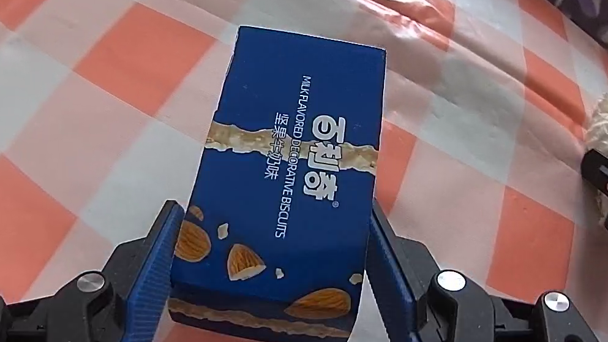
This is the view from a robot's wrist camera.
(1) What distance separates the orange-and-white checked tablecloth at (34, 91) from the camera?
A) 0.166 metres
B) 0.088 metres
Solution: A
(2) the blue biscuit box at (291, 176), width
A) 0.095 metres
B) 0.052 metres
Solution: B
